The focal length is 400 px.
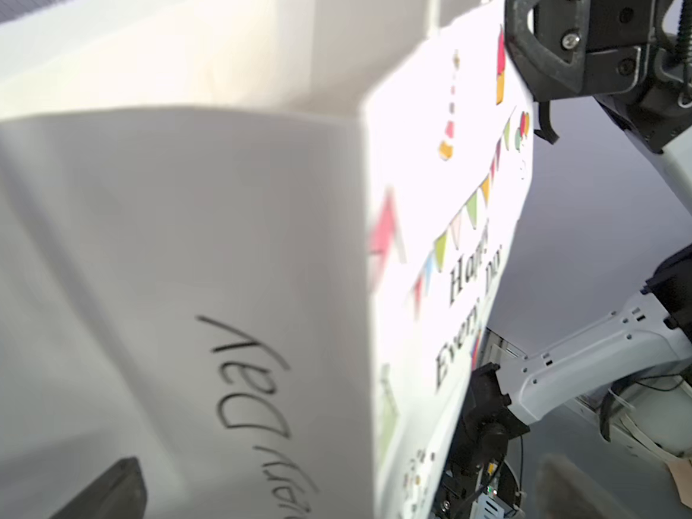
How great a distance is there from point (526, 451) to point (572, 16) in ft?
2.095

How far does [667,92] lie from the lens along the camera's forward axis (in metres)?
0.265

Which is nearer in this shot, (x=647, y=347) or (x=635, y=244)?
(x=647, y=347)

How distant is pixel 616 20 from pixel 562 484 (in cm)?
20.3

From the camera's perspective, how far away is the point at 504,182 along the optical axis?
7.37 inches

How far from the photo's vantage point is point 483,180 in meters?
0.158

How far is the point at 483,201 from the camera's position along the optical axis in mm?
161

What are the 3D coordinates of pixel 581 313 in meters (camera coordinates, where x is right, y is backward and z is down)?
(0.435, -0.760, 0.094)

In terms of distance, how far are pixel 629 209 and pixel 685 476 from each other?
0.474 meters

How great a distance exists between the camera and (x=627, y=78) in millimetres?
197

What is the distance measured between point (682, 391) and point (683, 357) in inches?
15.69

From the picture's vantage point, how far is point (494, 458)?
0.527 meters

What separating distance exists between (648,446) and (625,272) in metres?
0.325

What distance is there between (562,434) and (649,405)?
176 mm

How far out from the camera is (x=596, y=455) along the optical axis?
27.92 inches

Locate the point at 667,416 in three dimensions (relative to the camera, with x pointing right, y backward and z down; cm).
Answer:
(56.7, -73.2, 26.0)

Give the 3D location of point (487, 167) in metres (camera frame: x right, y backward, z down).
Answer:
(0.057, -0.162, -0.035)

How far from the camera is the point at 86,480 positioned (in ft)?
0.405

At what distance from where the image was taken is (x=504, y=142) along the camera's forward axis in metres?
0.179
